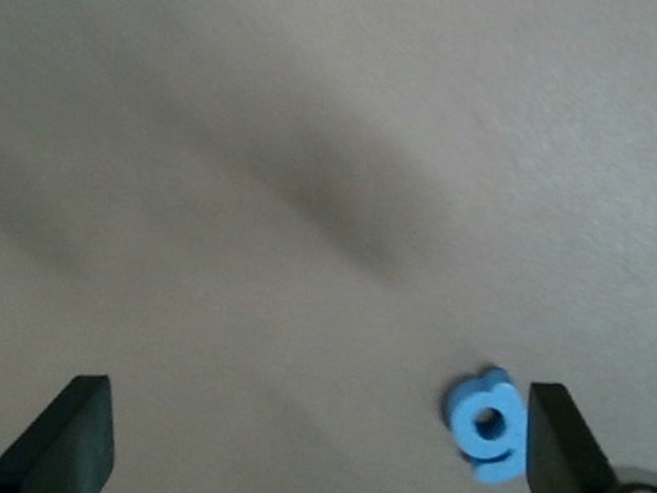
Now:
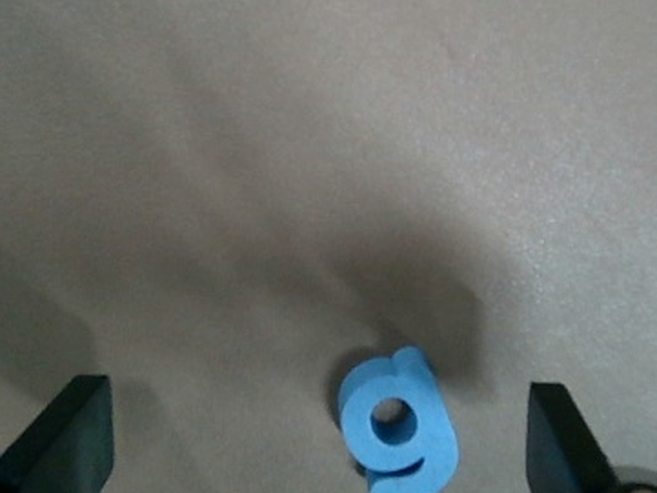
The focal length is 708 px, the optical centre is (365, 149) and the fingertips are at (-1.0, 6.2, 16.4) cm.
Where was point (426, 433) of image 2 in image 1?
[513, 431]
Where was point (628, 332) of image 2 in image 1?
[654, 336]
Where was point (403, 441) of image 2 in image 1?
[496, 437]
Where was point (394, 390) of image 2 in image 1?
[488, 401]
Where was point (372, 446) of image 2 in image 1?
[474, 441]
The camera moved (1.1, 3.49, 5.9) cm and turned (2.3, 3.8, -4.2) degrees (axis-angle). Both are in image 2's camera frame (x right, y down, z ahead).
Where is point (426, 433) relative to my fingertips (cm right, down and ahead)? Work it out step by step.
Same point in image 1: (513, 431)
Lens distortion: small
With the camera's turn undone = (513, 431) rotated by (-2.3, -3.8, 4.2) degrees = (445, 470)
Parallax in y = 470 − 433 = 37 px
Pixels from centre = 470 − 149 = 321 px
Depth = (focal length × move down − pixels from centre × move ahead) / parallax = (708 × 3.49 − 321 × 5.9) / 37 = (2470.92 − 1893.9) / 37 = 577.02 / 37 = 15.6 cm
Right of the camera = (x − centre x) × depth / focal length = (426 − 365) × 15.6 / 708 = 1.3 cm
Down from the camera = (y − centre y) × depth / focal length = (433 − 149) × 15.6 / 708 = 6.3 cm
Offset = (right, down, depth) − fingertips = (1.3, 6.3, 15.6) − (-1.0, 6.2, 16.4) = (2.3, 0.1, -0.8) cm
Would closing now pinch that exact spot? maybe
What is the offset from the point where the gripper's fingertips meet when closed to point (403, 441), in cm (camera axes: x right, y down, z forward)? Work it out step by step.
Same point in image 1: (496, 437)
Lens distortion: small
With the camera's turn undone = (496, 437) rotated by (-2.3, -3.8, 4.2) degrees = (427, 475)
Parallax in y = 475 − 441 = 34 px
Pixels from centre = 475 − 149 = 326 px
Depth = (focal length × move down − pixels from centre × move ahead) / parallax = (708 × 3.49 − 326 × 5.9) / 34 = (2470.92 − 1923.4) / 34 = 547.52 / 34 = 16.1 cm
Right of the camera = (x − centre x) × depth / focal length = (403 − 365) × 16.1 / 708 = 0.9 cm
Down from the camera = (y − centre y) × depth / focal length = (441 − 149) × 16.1 / 708 = 6.6 cm
Offset = (right, down, depth) − fingertips = (0.9, 6.6, 16.1) − (-1.0, 6.2, 16.4) = (1.9, 0.4, -0.3) cm
Would closing now pinch that exact spot? yes
